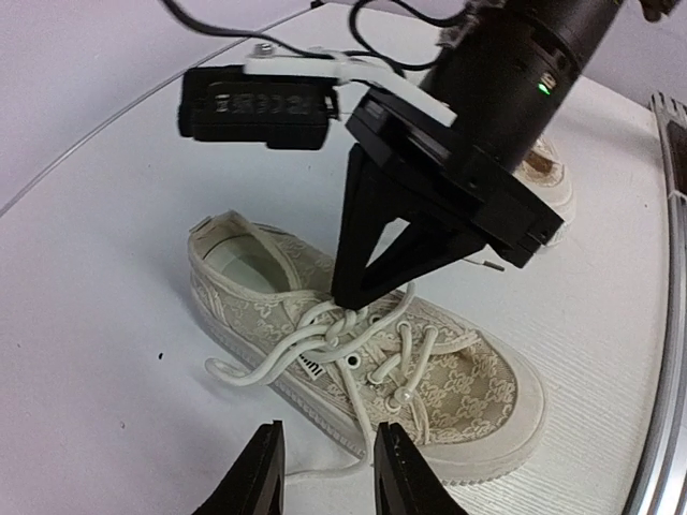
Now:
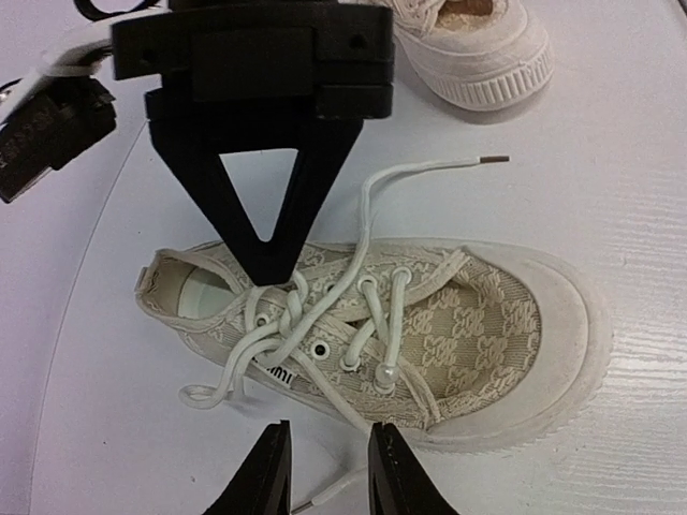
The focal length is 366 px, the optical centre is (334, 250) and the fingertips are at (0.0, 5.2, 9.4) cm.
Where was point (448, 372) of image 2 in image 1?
[432, 412]
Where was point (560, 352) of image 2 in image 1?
[523, 422]
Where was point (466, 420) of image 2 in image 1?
[447, 447]
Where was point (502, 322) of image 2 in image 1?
[487, 390]
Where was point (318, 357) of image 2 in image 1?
[349, 366]
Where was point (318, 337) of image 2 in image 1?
[356, 351]
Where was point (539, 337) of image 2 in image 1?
[512, 408]
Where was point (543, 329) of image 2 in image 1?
[516, 404]
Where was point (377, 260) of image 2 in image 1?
[416, 312]
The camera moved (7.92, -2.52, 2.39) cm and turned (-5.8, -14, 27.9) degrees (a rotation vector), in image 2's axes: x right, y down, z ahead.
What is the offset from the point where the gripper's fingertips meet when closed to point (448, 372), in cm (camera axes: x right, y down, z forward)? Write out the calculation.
In image 1: (432, 412)
Lens distortion: too large to triangulate
Estimated depth ≈ 14.2 cm
Right of the camera ≈ 4.8 cm
Down from the camera ≈ 5.1 cm
Offset = (right, down, depth) - fingertips = (4.8, 5.1, 14.2) - (0.0, 5.2, 9.4) = (4.8, -0.1, 4.8) cm
Between the fingers? no
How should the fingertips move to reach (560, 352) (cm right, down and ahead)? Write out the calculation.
In image 1: (523, 422)
Lens distortion: too large to triangulate
Estimated depth ≈ 10.6 cm
Right of the camera ≈ 7.8 cm
Down from the camera ≈ 3.5 cm
Offset = (right, down, depth) - fingertips = (7.8, 3.5, 10.6) - (0.0, 5.2, 9.4) = (7.8, -1.7, 1.2) cm
Between the fingers? no
